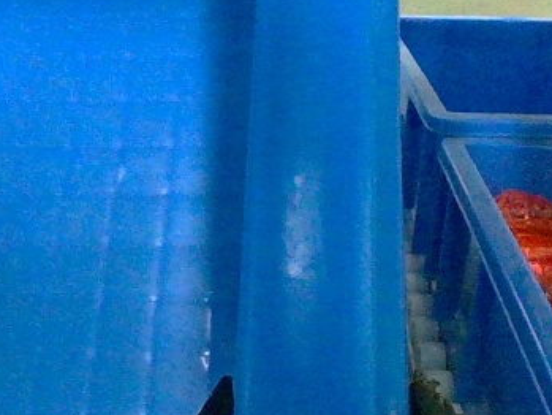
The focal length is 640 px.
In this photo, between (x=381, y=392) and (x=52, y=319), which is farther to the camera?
(x=52, y=319)

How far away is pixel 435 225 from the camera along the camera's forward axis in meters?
0.586

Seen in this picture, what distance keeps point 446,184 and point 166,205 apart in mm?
343

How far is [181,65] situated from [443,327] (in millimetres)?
403

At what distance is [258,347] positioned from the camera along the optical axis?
7.0 centimetres

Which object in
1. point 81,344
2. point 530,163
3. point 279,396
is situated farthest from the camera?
point 530,163

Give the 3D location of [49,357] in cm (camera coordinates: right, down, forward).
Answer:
(-8.2, 5.4, 22.5)

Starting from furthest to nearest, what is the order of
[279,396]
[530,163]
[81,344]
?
[530,163], [81,344], [279,396]

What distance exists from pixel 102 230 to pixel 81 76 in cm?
6.9

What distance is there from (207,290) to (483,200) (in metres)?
0.272

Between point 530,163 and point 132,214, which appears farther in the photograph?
point 530,163

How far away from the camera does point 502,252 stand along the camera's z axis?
1.257ft

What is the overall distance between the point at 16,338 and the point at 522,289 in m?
0.263

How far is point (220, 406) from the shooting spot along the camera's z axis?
7.7 centimetres

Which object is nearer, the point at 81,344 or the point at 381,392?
the point at 381,392

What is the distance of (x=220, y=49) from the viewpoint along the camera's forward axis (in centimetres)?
27.1

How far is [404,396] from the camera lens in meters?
0.075

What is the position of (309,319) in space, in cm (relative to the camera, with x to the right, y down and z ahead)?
(0.4, 1.3, 7.1)

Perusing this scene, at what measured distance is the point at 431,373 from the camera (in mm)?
536

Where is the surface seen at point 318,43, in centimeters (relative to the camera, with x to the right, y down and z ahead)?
(0.6, -2.2, 8.5)

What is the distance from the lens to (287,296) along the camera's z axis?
72 mm

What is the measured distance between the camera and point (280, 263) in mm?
74
